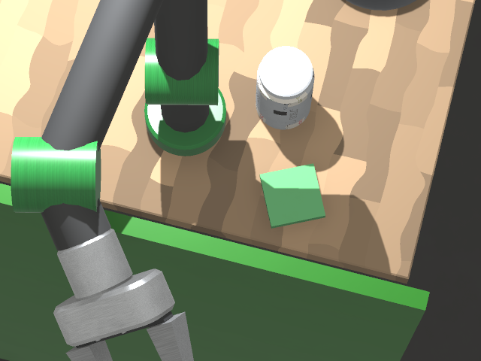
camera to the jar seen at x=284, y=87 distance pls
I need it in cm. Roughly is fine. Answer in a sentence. I'd say 215 cm.
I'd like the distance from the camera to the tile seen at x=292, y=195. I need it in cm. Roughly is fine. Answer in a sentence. It's roughly 223 cm from the lens.
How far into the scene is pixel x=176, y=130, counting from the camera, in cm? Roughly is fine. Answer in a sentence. That's 223 cm.
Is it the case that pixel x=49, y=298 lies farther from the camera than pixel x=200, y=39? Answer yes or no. yes
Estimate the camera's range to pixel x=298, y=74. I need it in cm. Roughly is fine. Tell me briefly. 215 cm from the camera.
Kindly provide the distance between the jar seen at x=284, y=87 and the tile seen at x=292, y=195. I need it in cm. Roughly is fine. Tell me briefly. Somewhere around 16 cm.
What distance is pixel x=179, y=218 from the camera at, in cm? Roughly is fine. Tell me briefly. Approximately 224 cm.
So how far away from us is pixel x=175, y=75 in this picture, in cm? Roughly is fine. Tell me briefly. Close to 206 cm.
